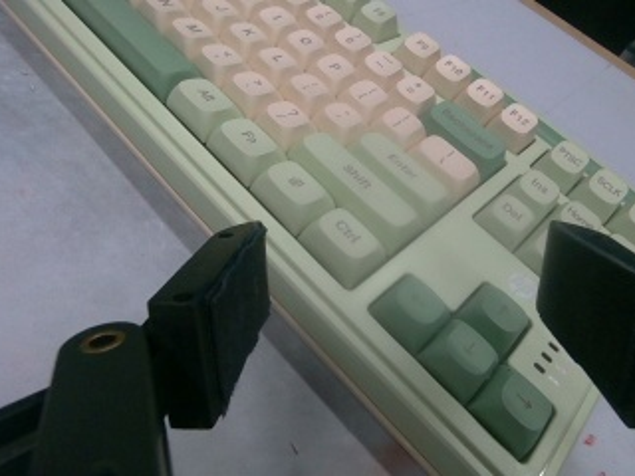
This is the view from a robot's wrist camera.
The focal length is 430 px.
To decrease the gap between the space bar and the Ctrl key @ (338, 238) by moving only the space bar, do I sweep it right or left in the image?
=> right
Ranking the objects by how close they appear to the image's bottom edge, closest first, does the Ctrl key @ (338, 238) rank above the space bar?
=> yes
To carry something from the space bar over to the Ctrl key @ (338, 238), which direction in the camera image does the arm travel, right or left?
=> right
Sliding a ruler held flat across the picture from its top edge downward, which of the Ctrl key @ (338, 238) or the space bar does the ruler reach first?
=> the space bar
